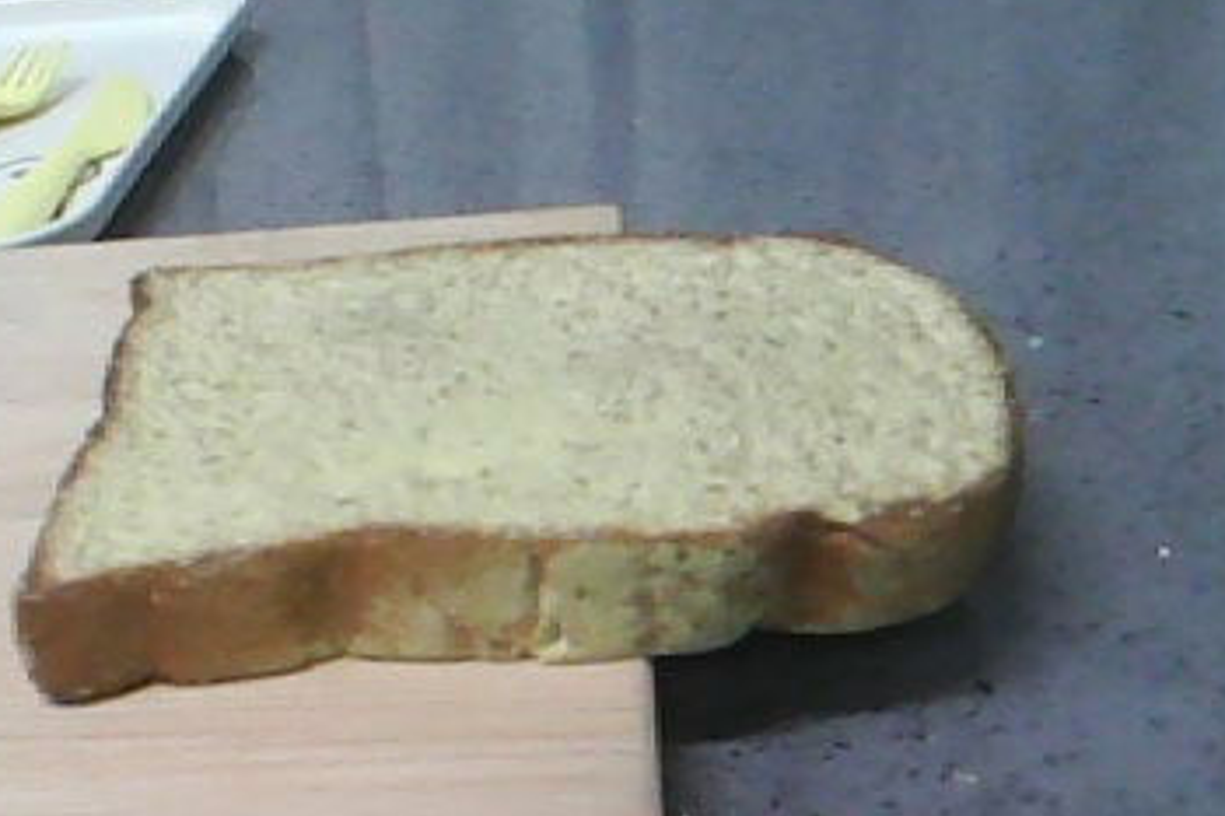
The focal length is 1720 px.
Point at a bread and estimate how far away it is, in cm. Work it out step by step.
Pixel: (565, 450)
Edge pixels: (60, 488), (1017, 415)
Size in pixels = √((1017 − 60)² + (488 − 415)²) = 960 px
Physical size ≈ 13.9 cm
Distance = focal length × physical size / size in pixels = 1720 × 13.9 / 960 = 24.9 cm
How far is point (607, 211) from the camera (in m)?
0.38
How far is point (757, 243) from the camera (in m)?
0.31
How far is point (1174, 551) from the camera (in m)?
0.27
